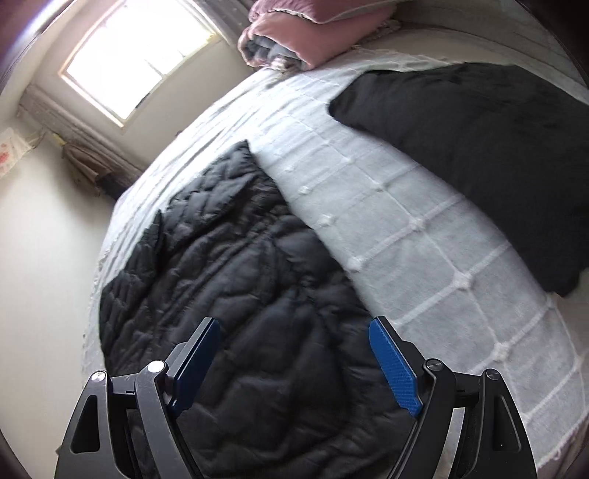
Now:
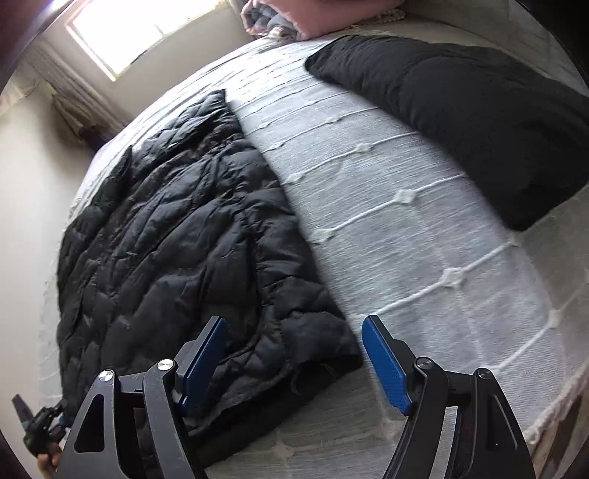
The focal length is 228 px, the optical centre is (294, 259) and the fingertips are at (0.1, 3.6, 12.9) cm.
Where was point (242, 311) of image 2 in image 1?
[335, 410]
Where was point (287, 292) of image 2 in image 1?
[378, 398]
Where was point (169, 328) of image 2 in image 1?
[264, 427]
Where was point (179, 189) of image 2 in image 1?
[240, 283]
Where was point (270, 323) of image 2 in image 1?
[363, 419]
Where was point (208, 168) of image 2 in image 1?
[266, 259]
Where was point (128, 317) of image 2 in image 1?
[211, 410]
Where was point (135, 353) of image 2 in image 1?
[223, 441]
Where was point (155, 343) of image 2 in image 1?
[248, 436]
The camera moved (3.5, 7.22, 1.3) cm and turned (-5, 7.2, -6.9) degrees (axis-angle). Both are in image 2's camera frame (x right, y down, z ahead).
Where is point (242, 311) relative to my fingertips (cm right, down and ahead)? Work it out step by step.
Match in image 1: (335, 410)
Lens distortion: too large to triangulate
Depth ≈ 14.7 cm
Right of the camera ≈ -3.5 cm
Down from the camera ≈ 3.5 cm
From the fingertips = (right, down, depth) − fingertips = (-3.5, 3.5, 14.7) − (0.1, 3.6, 12.9) = (-3.6, -0.1, 1.8) cm
Is that point where the fingertips would close? no
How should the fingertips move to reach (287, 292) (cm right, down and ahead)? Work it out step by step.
Match in image 1: (378, 398)
Lens distortion: too large to triangulate
Depth ≈ 14.1 cm
Right of the camera = (x − centre x) × depth / focal length = (287 − 294) × 14.1 / 228 = -0.4 cm
Down from the camera = (y − centre y) × depth / focal length = (292 − 259) × 14.1 / 228 = 2.0 cm
From the fingertips = (right, down, depth) − fingertips = (-0.4, 2.0, 14.1) − (0.1, 3.6, 12.9) = (-0.5, -1.6, 1.2) cm
Is that point where the fingertips would close? no
